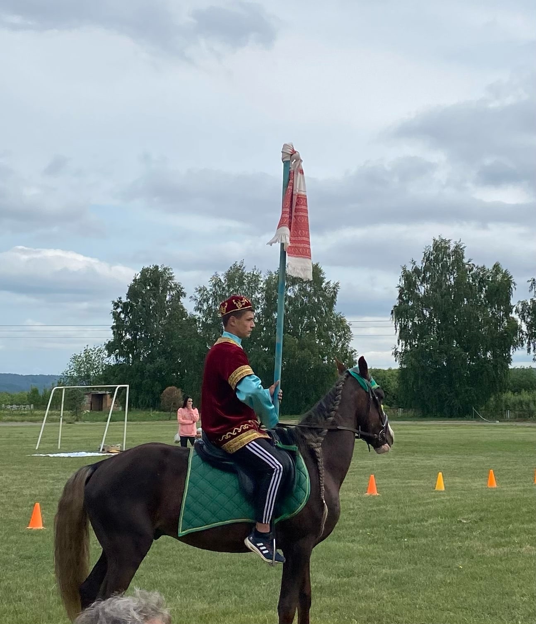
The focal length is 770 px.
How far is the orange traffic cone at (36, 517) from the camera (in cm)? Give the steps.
Opposite edges: (39, 503), (30, 529)
Actual size ≈ 41.5 cm
Size in pixels = √((39 - 30)² + (529 - 503)²) = 28 px
Distance = focal length × actual size / size in pixels = 770 × 41.5 / 28 = 1141.2 cm
